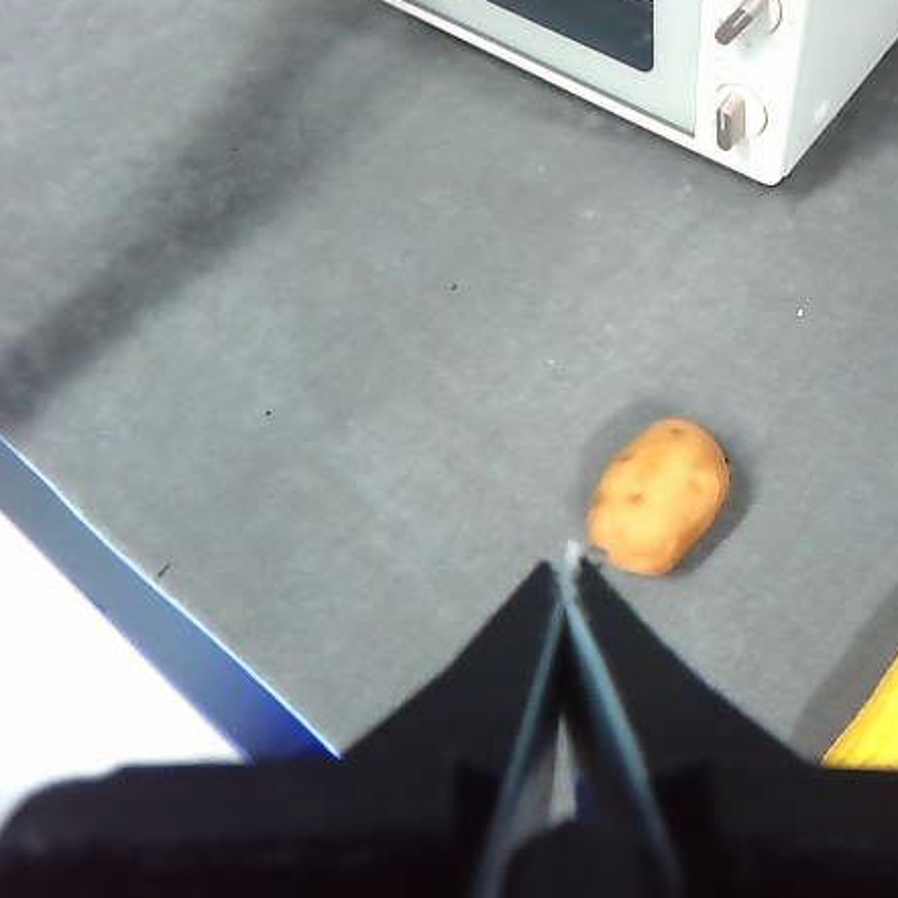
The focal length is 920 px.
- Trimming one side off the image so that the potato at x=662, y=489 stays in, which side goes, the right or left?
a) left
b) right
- a
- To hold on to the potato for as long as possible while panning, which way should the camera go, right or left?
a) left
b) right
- b
